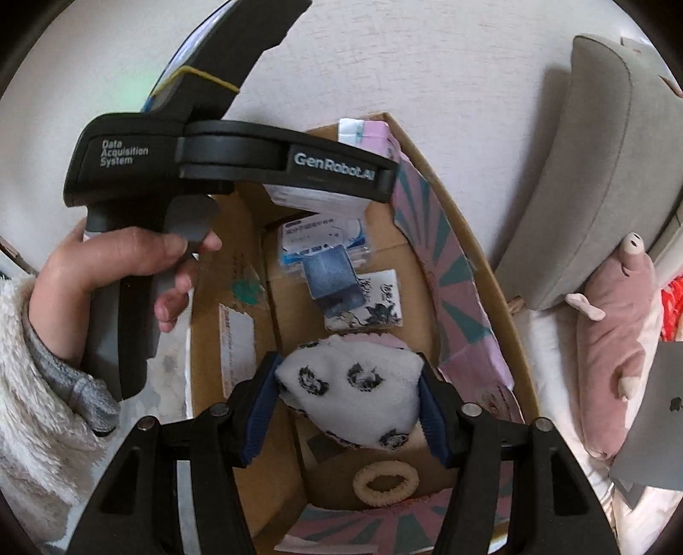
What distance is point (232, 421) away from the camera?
7.3 cm

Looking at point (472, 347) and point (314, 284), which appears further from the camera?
point (314, 284)

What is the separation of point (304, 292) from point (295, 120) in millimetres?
168

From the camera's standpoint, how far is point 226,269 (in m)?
0.187

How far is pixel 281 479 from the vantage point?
0.143m

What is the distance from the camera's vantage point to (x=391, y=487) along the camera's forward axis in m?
0.147

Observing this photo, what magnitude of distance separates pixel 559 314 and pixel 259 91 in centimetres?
52.8

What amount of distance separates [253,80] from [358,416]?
0.852 feet

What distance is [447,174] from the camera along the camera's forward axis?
0.950 feet

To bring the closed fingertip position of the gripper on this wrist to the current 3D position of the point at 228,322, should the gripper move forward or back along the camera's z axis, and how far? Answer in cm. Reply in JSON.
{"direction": "forward", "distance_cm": 4.1}

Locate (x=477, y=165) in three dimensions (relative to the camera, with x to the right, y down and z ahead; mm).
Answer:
(176, -157, 278)

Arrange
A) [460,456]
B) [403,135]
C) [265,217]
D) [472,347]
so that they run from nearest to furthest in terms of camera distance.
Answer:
1. [460,456]
2. [472,347]
3. [403,135]
4. [265,217]

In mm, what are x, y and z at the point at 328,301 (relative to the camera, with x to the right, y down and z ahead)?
(-8, 10, 190)

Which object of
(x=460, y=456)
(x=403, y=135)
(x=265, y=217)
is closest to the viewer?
(x=460, y=456)

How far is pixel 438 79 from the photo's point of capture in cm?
18.3

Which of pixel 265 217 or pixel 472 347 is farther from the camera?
pixel 265 217

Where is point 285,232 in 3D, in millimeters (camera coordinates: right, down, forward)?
(-52, -53, 243)

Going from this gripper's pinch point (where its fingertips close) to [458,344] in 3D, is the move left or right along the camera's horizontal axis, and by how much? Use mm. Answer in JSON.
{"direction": "right", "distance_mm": 72}

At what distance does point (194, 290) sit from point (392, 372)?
12.8 centimetres

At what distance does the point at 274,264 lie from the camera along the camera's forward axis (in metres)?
0.257

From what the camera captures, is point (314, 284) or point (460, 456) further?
point (314, 284)

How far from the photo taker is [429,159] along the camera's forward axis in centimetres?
26.8

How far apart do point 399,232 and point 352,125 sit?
115 mm

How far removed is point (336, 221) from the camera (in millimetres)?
235

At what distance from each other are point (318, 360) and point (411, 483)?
0.393ft

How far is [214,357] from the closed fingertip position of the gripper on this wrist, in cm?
8.1

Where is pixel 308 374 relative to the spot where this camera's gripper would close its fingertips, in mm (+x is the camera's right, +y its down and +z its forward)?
(-15, 0, -22)
